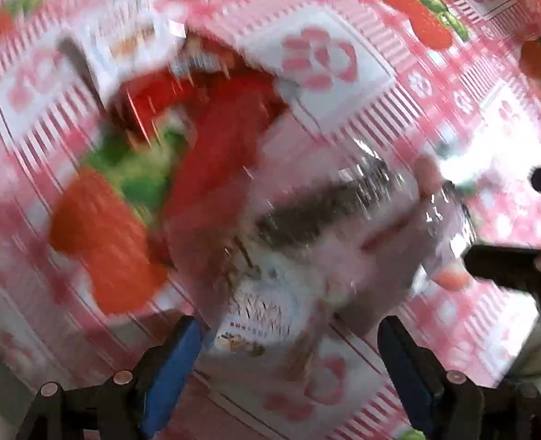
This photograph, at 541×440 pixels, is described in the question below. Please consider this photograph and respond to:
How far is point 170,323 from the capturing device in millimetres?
123

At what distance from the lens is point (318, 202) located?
0.133 meters

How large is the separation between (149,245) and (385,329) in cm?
10.9

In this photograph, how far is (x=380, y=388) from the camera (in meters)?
0.138

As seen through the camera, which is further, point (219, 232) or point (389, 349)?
point (219, 232)

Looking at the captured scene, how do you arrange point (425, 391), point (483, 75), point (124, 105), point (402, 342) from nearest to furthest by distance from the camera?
point (425, 391), point (402, 342), point (124, 105), point (483, 75)

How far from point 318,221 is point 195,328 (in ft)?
0.237

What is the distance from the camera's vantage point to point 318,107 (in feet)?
0.456

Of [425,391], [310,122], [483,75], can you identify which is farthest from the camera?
[483,75]

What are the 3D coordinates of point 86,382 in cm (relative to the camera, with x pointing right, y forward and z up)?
(-10.6, 11.4, -8.7)

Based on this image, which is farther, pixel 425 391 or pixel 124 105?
pixel 124 105

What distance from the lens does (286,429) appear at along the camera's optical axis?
129mm

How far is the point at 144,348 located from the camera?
0.121 metres

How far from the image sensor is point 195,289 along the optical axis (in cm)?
12.5

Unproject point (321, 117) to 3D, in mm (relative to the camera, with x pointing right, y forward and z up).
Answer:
(26, 139, 54)

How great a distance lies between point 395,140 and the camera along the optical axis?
0.145 metres

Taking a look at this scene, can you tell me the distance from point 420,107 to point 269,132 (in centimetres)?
10.0

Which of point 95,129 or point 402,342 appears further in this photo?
point 95,129

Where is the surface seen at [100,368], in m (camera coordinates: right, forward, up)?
(-0.094, 0.116, -0.076)

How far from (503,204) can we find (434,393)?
0.583ft

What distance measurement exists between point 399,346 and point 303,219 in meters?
0.070

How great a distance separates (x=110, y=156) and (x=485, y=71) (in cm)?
28.3

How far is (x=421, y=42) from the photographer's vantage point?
15.4 cm
